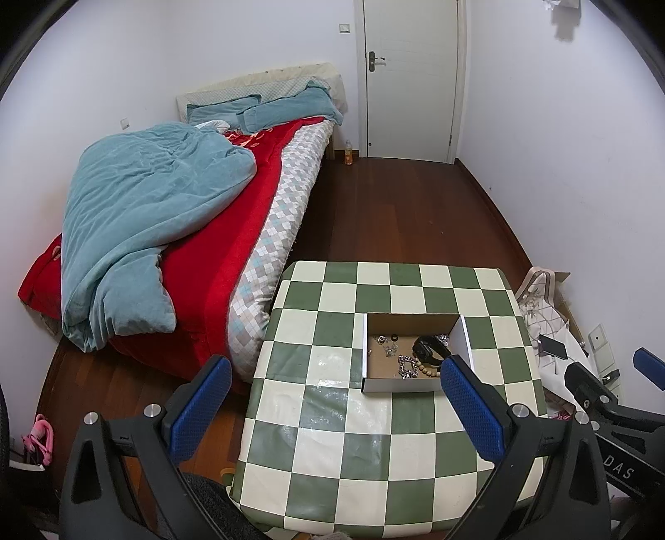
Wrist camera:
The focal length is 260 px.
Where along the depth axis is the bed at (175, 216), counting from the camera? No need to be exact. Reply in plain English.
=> 23 in.
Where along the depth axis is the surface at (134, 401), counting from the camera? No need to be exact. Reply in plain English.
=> 30 in.
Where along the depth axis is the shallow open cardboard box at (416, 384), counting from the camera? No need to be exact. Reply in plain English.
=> 14 in.
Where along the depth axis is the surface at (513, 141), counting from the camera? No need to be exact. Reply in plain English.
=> 43 in.
